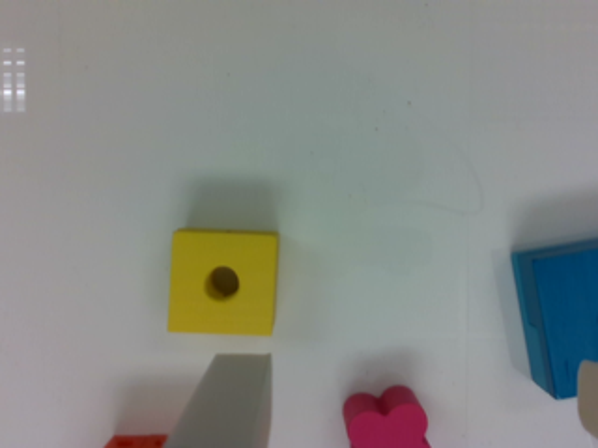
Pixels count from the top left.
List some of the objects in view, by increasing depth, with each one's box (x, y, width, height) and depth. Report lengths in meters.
1. blue box: [512, 239, 86, 160], 0.274 m
2. red block: [344, 386, 86, 62], 0.281 m
3. yellow block with hole: [168, 230, 110, 106], 0.296 m

